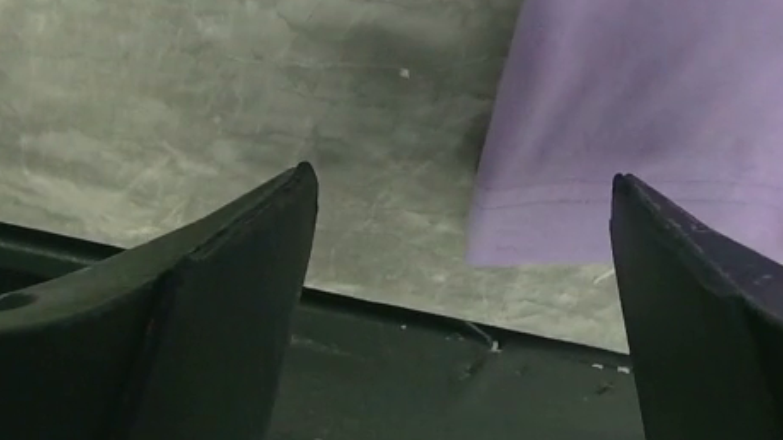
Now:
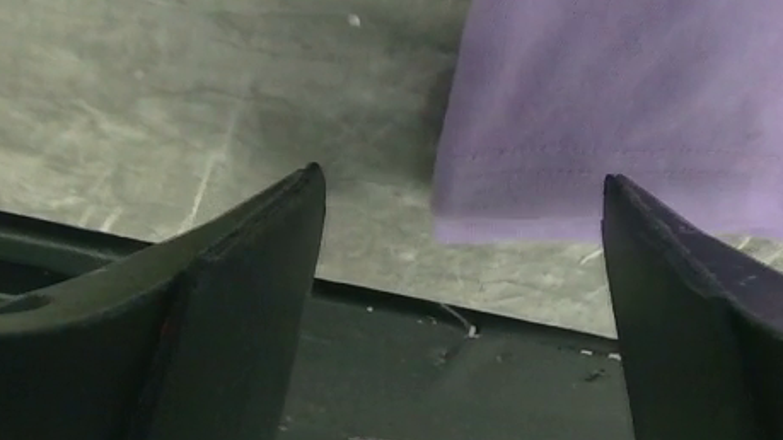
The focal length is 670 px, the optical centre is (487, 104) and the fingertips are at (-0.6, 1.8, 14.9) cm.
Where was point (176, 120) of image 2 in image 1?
[245, 159]
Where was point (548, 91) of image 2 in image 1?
[570, 130]
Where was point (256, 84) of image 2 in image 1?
[317, 127]
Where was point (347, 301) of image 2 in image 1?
[383, 319]
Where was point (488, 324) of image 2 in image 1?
[509, 340]
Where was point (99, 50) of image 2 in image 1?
[185, 99]
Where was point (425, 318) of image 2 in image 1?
[453, 335]
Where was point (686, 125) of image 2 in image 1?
[690, 161]
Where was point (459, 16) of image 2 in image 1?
[494, 68]
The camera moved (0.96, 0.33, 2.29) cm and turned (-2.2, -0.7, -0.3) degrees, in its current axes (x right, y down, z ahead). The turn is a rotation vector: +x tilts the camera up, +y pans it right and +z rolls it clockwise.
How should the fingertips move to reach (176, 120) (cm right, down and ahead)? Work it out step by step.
In image 1: (245, 159)
Lens distortion: small
Without the rotation = (245, 159) rotated by (2.2, 0.7, 0.3) degrees = (255, 132)
Parallax in x = 255 − 176 = 79 px
Pixels from centre = 255 − 487 = -232 px
Depth = (focal length × move right − pixels from centre × move ahead) / parallax = (670 × 0.96 − (-232) × 2.29) / 79 = (643.2 − (-531.28)) / 79 = 1174.48 / 79 = 14.9 cm
Right of the camera = (x − centre x) × depth / focal length = (176 − 487) × 14.9 / 670 = -6.9 cm
Down from the camera = (y − centre y) × depth / focal length = (120 − 104) × 14.9 / 670 = 0.4 cm
Offset = (right, down, depth) − fingertips = (-6.9, 0.4, 14.9) − (-0.6, 1.8, 14.9) = (-6.3, -1.4, 0.0) cm
Would closing now pinch that exact spot? no
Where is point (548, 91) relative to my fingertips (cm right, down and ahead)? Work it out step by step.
In image 1: (570, 130)
Lens distortion: small
Without the rotation = (570, 130) rotated by (2.2, 0.7, 0.3) degrees = (578, 105)
Parallax in x = 578 − 548 = 30 px
Pixels from centre = 578 − 487 = 91 px
Depth = (focal length × move right − pixels from centre × move ahead) / parallax = (670 × 0.96 − 91 × 2.29) / 30 = (643.2 − 208.39) / 30 = 434.81 / 30 = 14.5 cm
Right of the camera = (x − centre x) × depth / focal length = (548 − 487) × 14.5 / 670 = 1.3 cm
Down from the camera = (y − centre y) × depth / focal length = (91 − 104) × 14.5 / 670 = -0.3 cm
Offset = (right, down, depth) − fingertips = (1.3, -0.3, 14.5) − (-0.6, 1.8, 14.9) = (1.9, -2.1, -0.4) cm
Would closing now pinch that exact spot? maybe
